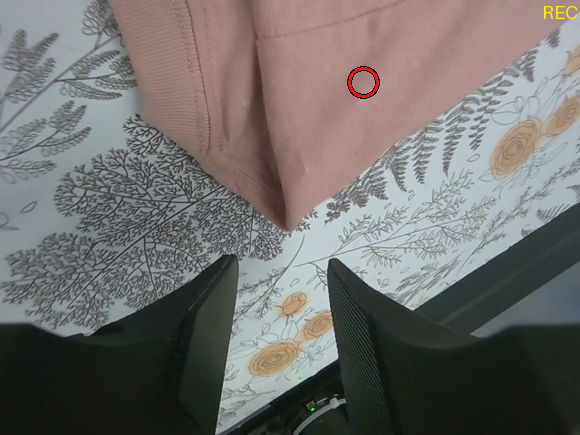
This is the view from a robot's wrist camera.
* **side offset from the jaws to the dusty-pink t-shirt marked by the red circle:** 32 millimetres right.
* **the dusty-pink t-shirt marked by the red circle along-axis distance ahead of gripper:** 45 millimetres.
